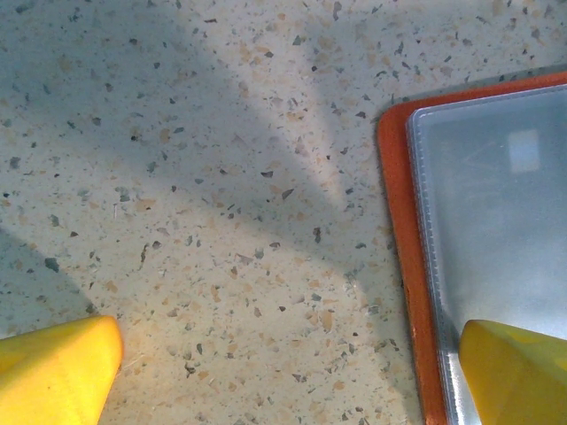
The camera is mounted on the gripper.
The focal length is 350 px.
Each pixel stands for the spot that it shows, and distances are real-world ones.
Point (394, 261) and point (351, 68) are 5.6 centimeters apart.
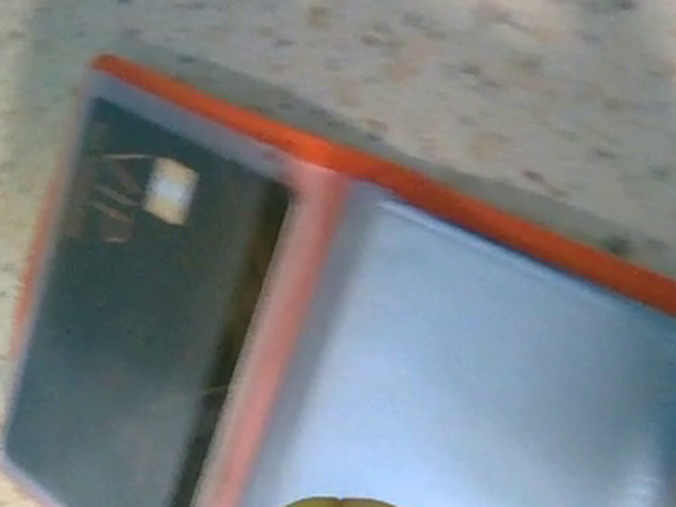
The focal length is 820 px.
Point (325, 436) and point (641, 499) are 5.1 centimeters apart.
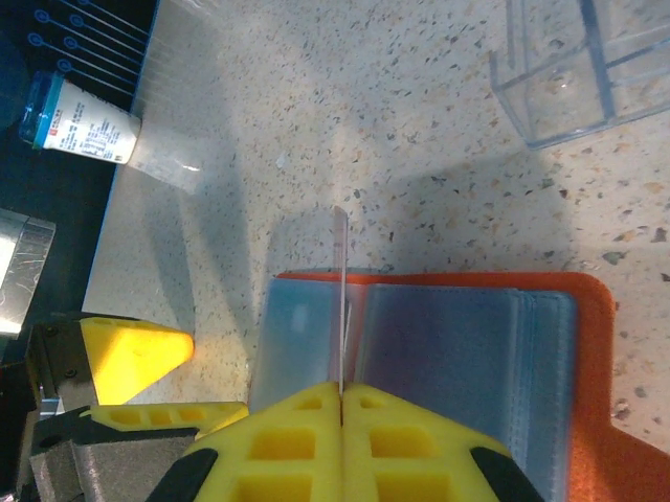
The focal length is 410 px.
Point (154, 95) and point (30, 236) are 42.6 centimeters apart.
